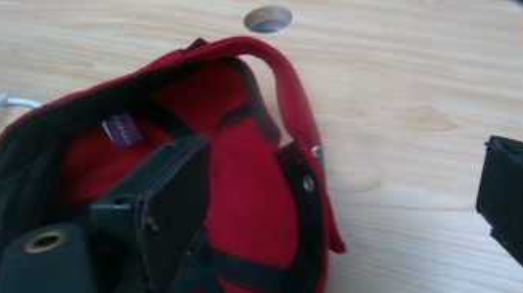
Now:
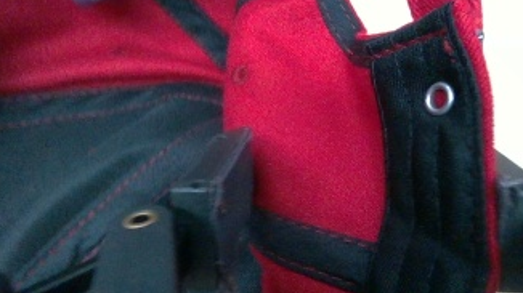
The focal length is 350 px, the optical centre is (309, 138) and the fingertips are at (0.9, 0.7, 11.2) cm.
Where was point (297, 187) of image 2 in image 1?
[245, 237]
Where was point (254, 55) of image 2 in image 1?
[223, 161]
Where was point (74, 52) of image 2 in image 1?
[120, 174]
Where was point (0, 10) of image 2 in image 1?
[80, 157]
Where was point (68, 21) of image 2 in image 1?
[116, 157]
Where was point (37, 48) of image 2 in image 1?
[99, 174]
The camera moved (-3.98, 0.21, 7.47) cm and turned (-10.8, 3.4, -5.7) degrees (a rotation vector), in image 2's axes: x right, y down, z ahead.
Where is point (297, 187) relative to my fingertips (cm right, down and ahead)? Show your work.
Match in image 1: (245, 237)
Lens distortion: small
Without the rotation = (245, 237) rotated by (10.8, -3.4, 5.7) degrees = (220, 162)
Shift in x = 220 − 297 = -77 px
Pixels from centre = 220 − 309 = -89 px
Depth = (focal length × move right − pixels from centre × move ahead) / shift = (350 × (-3.98) − (-89) × 7.47) / (-77) = (-1393 − (-664.83)) / (-77) = -728.17 / (-77) = 9.5 cm
Right of the camera = (x − centre x) × depth / focal length = (297 − 309) × 9.5 / 350 = -0.3 cm
Down from the camera = (y − centre y) × depth / focal length = (187 − 138) × 9.5 / 350 = 1.3 cm
From the fingertips = (right, down, depth) − fingertips = (-0.3, 1.3, 9.5) − (0.9, 0.7, 11.2) = (-1.2, 0.6, -1.7) cm
Between the fingers? yes
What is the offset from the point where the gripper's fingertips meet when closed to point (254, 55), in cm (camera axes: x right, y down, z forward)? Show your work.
Match in image 1: (223, 161)
Lens distortion: small
Without the rotation = (223, 161) rotated by (10.8, -3.4, 5.7) degrees = (201, 85)
Shift in x = 201 − 254 = -53 px
Pixels from centre = 201 − 309 = -108 px
Depth = (focal length × move right − pixels from centre × move ahead) / shift = (350 × (-3.98) − (-108) × 7.47) / (-53) = (-1393 − (-806.76)) / (-53) = -586.24 / (-53) = 11.1 cm
Right of the camera = (x − centre x) × depth / focal length = (254 − 309) × 11.1 / 350 = -1.7 cm
Down from the camera = (y − centre y) × depth / focal length = (55 − 138) × 11.1 / 350 = -2.6 cm
From the fingertips = (right, down, depth) − fingertips = (-1.7, -2.6, 11.1) − (0.9, 0.7, 11.2) = (-2.6, -3.3, -0.1) cm
Between the fingers? no
